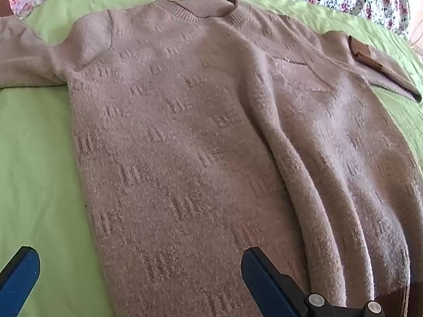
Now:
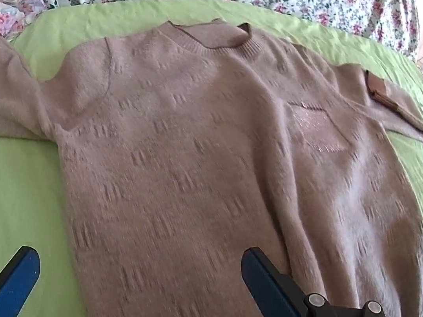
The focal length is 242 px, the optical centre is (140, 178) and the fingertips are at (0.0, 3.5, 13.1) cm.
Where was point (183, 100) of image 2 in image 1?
[176, 52]
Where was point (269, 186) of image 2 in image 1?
[251, 106]
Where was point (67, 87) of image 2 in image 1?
[75, 46]
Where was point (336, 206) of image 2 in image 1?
[318, 126]
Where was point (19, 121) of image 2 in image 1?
[33, 69]
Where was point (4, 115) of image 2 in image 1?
[19, 67]
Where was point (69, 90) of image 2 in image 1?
[76, 47]
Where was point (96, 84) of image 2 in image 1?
[100, 42]
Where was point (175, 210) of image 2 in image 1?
[168, 124]
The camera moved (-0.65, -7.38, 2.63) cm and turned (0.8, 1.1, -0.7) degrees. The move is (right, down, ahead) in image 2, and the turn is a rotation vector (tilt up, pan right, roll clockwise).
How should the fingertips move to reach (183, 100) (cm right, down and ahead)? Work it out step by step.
Same point in image 1: (176, 52)
Lens distortion: too large to triangulate
Depth ≈ 26.7 cm
Right of the camera ≈ 5.1 cm
Down from the camera ≈ -9.0 cm
From the fingertips = (right, down, depth) - fingertips = (5.1, -9.0, 26.7) - (0.0, 3.5, 13.1) = (5.1, -12.5, 13.6) cm
Is that point where the fingertips would close? no
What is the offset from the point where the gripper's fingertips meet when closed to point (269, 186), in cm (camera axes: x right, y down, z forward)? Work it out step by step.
Same point in image 1: (251, 106)
Lens distortion: too large to triangulate
Depth ≈ 18.8 cm
Right of the camera ≈ 11.2 cm
Down from the camera ≈ 0.7 cm
From the fingertips = (right, down, depth) - fingertips = (11.2, 0.7, 18.8) - (0.0, 3.5, 13.1) = (11.2, -2.8, 5.7) cm
Is that point where the fingertips would close? no
